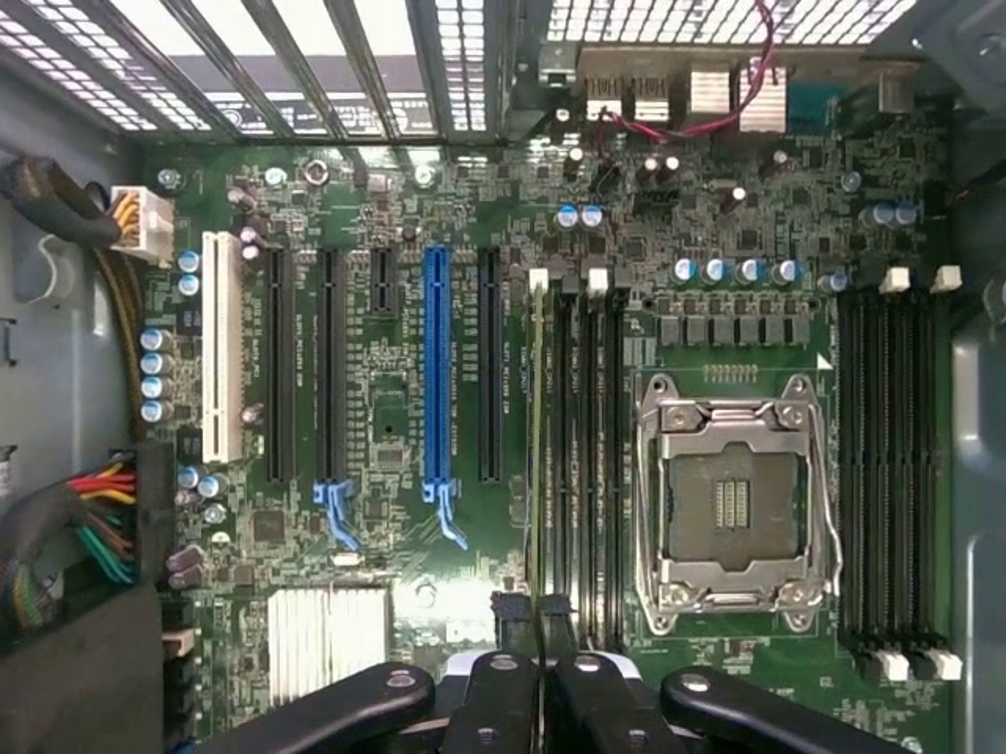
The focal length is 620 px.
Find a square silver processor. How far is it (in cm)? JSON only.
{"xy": [734, 527], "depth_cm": 24.4}
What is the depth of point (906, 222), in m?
0.239
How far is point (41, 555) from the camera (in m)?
0.195
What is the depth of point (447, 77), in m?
0.191
